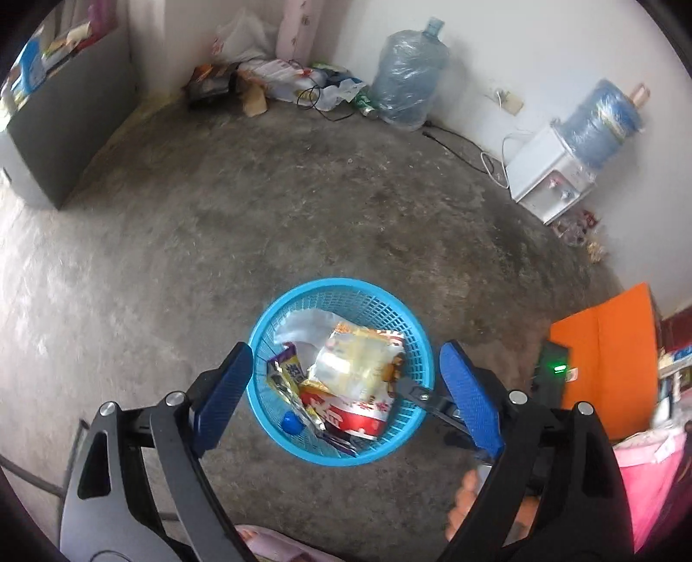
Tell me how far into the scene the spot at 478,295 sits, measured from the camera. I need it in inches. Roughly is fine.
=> 28 inches
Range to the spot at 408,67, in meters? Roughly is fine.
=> 0.71 meters
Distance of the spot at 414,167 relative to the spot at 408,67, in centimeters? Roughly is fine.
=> 39 centimeters
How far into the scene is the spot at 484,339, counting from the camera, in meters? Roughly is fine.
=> 0.65 meters
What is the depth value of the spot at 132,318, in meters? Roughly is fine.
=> 0.43 meters
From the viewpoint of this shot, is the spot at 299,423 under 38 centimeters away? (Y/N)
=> Y
